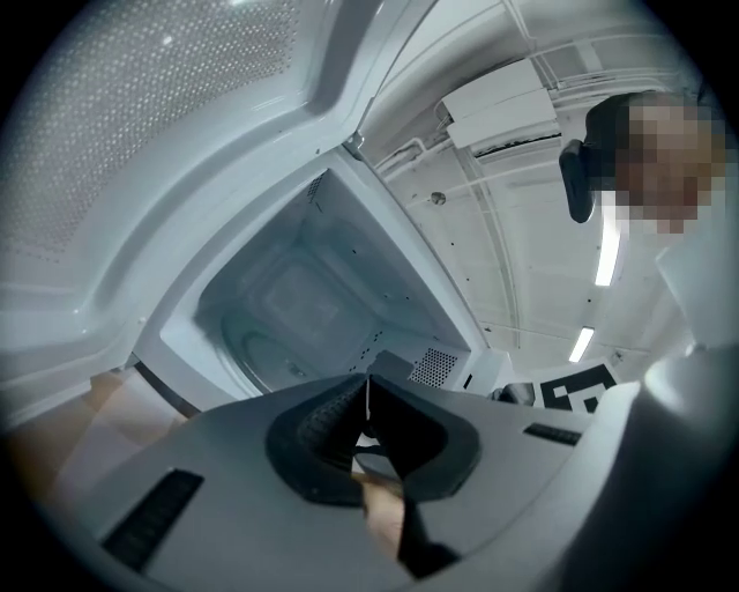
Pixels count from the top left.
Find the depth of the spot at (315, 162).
108 mm
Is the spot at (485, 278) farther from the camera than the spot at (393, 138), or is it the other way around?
the spot at (485, 278)
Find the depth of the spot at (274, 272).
333 mm
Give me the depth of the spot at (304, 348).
374 mm
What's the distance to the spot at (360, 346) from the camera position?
427 mm
